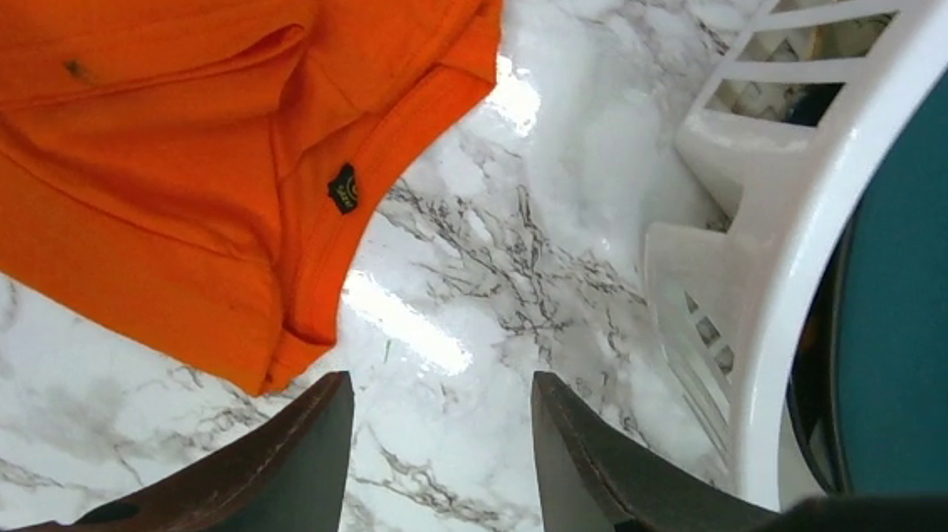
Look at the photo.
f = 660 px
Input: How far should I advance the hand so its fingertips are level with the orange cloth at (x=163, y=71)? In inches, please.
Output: 6.4in.
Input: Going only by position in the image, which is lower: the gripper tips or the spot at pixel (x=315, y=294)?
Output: The gripper tips.
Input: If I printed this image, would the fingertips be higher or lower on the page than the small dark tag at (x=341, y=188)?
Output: Lower.
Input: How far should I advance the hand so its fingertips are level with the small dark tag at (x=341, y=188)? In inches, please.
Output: 5.8in.
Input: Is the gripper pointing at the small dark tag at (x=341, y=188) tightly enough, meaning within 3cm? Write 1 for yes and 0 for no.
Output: 0
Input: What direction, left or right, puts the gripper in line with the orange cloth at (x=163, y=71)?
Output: Left.
